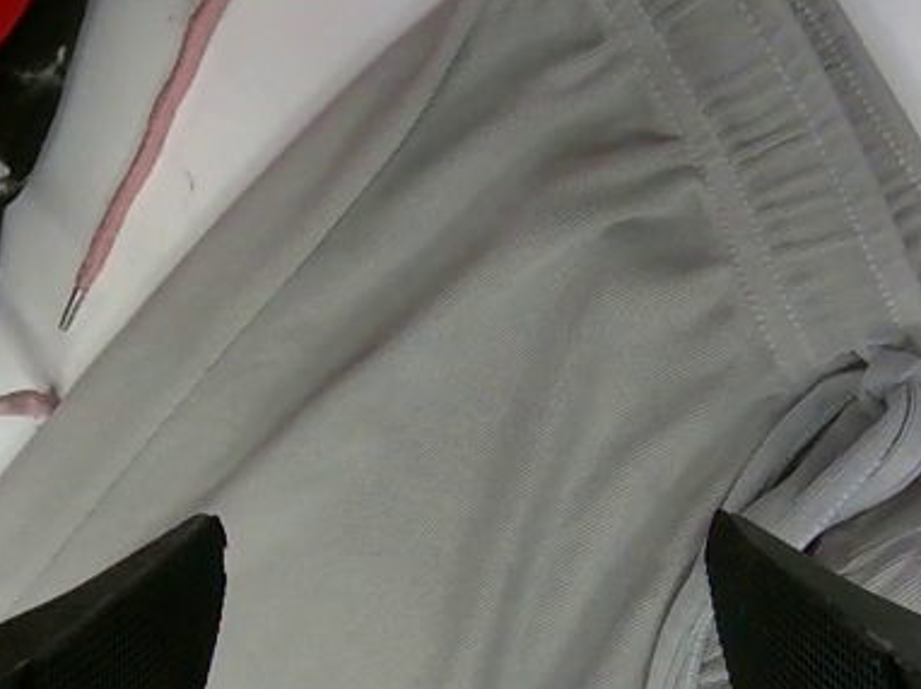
<question>If the knotted drawstring near <864, 451> were knocked straight sideways toward the closer of the photo's left and right edges, which edge would it head for, right or left?</question>
<answer>right</answer>
<question>If I add a logo on one half, which half makes it overlap the knotted drawstring near <864, 451>, left or right?</question>
<answer>right</answer>
<question>If an object at the centre and the waistband near <840, 234> were listed from left to right, would the waistband near <840, 234> be listed after or before the centre object?</question>
<answer>after</answer>
